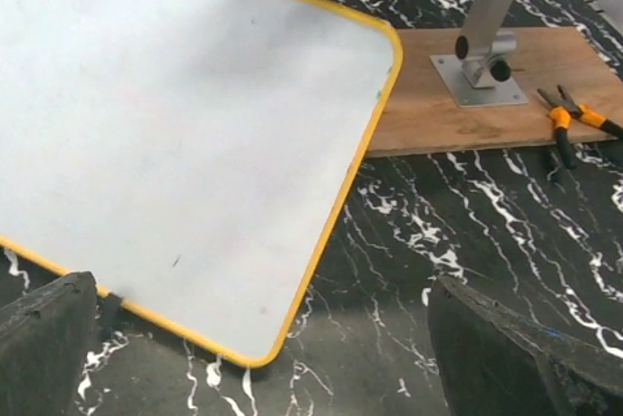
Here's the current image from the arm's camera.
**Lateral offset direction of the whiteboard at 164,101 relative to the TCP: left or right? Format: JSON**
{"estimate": "left"}

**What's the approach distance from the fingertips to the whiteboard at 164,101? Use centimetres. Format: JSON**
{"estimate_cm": 26.5}

